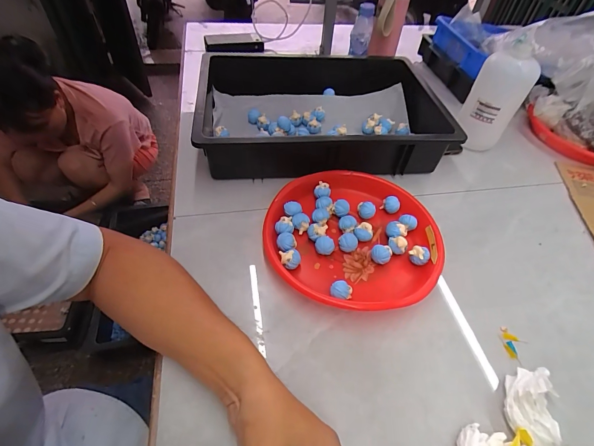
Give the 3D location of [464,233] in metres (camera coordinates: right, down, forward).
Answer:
(0.272, 0.018, 0.527)

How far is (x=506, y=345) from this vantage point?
405mm

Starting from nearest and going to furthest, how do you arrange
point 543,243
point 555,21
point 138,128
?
point 543,243
point 555,21
point 138,128

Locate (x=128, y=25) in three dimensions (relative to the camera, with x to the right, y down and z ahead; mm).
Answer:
(-797, -937, 1540)

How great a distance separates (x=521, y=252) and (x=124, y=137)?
3.797 ft

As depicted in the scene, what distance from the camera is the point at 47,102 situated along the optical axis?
882mm

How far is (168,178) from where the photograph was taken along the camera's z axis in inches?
61.46

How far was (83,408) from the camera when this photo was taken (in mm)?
475

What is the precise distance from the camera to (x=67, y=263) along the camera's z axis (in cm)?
33.9

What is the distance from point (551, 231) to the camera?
53.8 centimetres

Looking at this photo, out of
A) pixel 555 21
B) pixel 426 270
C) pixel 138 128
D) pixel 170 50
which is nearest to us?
pixel 426 270

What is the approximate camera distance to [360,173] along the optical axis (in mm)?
550

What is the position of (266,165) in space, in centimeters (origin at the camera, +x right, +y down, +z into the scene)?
(-5.1, -9.6, 53.9)

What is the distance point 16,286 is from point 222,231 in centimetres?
24.0

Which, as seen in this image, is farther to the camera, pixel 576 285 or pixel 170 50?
pixel 170 50

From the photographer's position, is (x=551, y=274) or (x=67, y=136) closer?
(x=551, y=274)

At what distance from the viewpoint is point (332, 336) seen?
0.403 meters

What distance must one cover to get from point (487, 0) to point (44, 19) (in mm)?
2019

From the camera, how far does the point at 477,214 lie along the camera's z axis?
1.839 feet

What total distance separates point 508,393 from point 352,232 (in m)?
0.262

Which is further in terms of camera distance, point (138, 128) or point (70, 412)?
point (138, 128)

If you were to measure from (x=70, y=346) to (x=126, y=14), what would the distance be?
1.429 m

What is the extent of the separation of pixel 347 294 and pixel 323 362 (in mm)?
86
